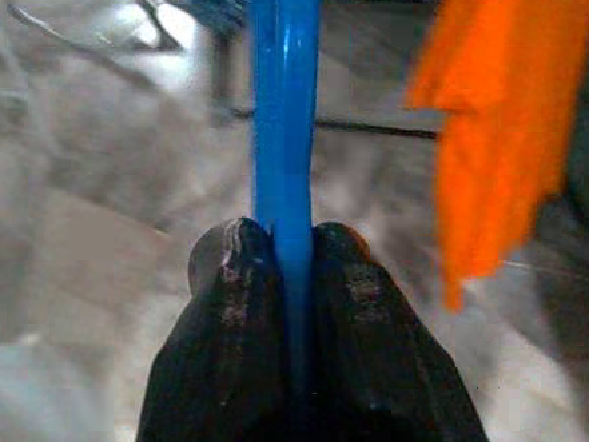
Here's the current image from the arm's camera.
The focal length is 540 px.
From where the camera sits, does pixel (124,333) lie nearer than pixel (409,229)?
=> yep
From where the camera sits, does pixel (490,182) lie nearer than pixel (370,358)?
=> nope
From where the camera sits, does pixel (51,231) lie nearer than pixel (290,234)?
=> nope
